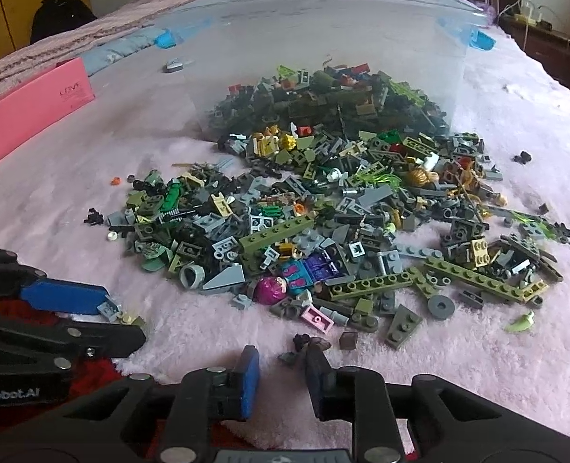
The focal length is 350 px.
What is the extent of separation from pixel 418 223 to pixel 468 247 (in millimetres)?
42

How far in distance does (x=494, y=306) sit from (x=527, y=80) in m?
0.633

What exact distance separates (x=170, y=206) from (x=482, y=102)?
0.413 meters

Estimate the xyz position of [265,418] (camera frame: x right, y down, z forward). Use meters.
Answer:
(-0.008, 0.083, 0.139)

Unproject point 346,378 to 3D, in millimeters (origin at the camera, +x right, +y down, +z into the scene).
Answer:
(18, 43, 94)

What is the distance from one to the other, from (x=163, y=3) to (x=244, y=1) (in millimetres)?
1370

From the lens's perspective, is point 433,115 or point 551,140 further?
point 551,140

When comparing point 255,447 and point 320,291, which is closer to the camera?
point 255,447

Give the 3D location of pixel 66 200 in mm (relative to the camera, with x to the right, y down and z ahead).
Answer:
(-213, -36, 293)

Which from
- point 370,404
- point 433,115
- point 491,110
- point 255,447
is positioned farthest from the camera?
point 491,110

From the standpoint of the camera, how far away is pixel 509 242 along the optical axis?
193 millimetres

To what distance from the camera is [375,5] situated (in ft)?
0.719

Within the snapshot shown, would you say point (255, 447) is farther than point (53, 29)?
No

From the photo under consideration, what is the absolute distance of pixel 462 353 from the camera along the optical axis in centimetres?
15.3

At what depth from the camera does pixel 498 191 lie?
0.824ft

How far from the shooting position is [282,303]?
0.185 meters

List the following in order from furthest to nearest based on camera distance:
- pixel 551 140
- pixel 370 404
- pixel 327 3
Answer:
pixel 551 140, pixel 327 3, pixel 370 404

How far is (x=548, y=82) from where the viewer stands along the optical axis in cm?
55.4

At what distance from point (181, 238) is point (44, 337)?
122mm

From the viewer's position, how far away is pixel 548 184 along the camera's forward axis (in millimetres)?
252

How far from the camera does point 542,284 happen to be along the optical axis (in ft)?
0.562

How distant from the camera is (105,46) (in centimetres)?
96.3

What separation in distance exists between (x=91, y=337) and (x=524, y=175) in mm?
354
